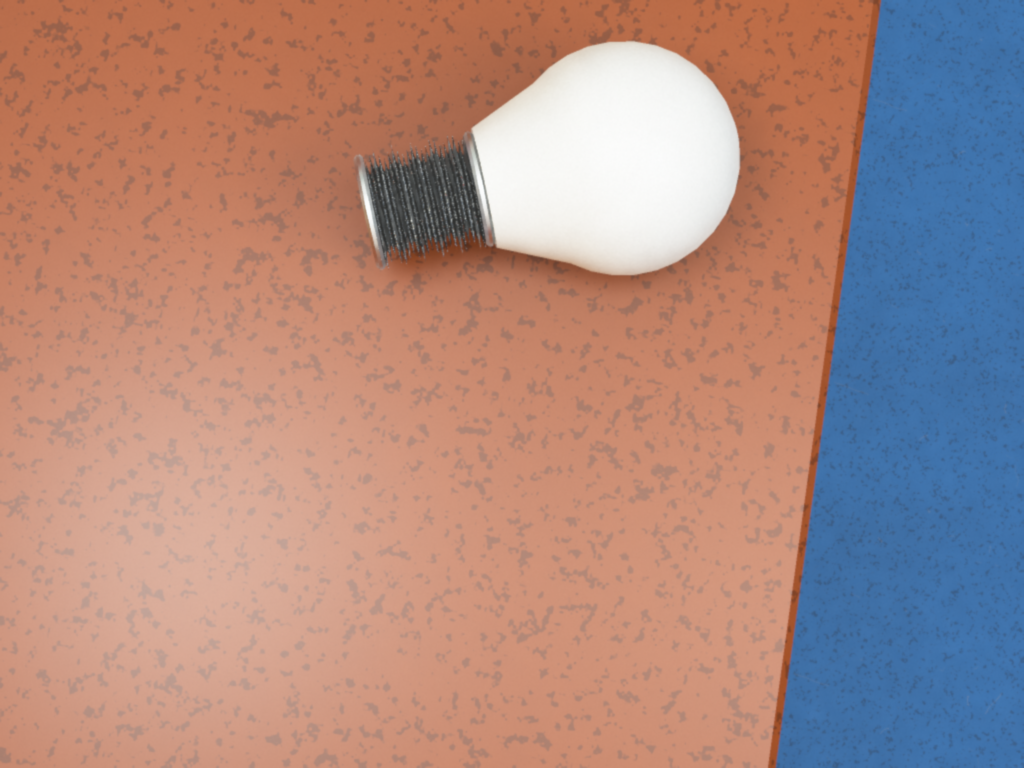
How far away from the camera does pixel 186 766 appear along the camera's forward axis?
0.492 metres

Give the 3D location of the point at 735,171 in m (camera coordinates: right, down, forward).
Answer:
(0.047, -0.045, 0.474)

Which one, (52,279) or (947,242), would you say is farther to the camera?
(947,242)

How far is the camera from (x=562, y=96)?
0.464 meters

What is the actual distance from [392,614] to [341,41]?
0.426 feet

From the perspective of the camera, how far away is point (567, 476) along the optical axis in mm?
500

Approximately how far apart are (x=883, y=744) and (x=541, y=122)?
921mm

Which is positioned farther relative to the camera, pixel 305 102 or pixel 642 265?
pixel 305 102

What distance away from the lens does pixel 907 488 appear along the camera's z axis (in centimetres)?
133.7

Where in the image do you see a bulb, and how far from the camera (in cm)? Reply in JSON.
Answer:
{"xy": [573, 168], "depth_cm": 46.0}

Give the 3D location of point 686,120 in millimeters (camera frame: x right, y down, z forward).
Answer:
(36, -54, 461)

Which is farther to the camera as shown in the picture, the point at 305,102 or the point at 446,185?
the point at 305,102

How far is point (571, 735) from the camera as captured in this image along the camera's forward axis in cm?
49.4

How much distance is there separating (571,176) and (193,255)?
0.313 ft

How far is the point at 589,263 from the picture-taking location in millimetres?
476

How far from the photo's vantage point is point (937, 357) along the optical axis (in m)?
1.346

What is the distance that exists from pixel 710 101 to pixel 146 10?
0.134 metres

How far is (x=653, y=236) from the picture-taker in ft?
1.528
